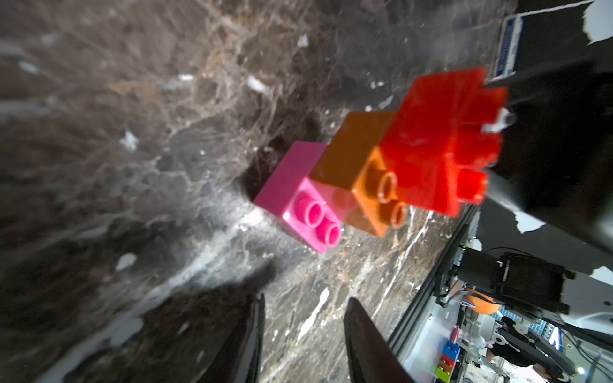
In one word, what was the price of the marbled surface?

Unknown

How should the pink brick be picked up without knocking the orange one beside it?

Grip its free sides gently

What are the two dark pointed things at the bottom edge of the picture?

Gripper fingers

Determine the lateral and vertical displacement of the end effector required to align it with the pink brick at x=298, y=186 in the end effector's frame.

Left 1 millimeter, up 53 millimeters

For alignment with the red brick at x=441, y=132, how should the TCP move across and up or down in its own frame?

Right 41 millimeters, up 73 millimeters

